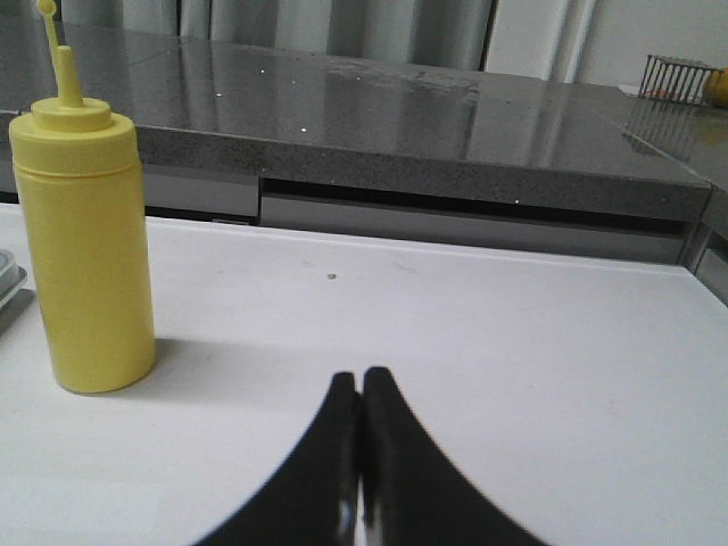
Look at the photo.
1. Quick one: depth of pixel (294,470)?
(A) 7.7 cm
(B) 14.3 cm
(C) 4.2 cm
A
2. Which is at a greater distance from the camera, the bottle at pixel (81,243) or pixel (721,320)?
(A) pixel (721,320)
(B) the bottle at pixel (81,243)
A
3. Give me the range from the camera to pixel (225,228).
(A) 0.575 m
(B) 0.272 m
A
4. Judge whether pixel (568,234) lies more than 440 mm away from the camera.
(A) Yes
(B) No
A
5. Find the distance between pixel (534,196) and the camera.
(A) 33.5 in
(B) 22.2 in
B
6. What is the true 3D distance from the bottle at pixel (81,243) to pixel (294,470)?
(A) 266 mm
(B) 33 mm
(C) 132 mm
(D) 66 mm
A
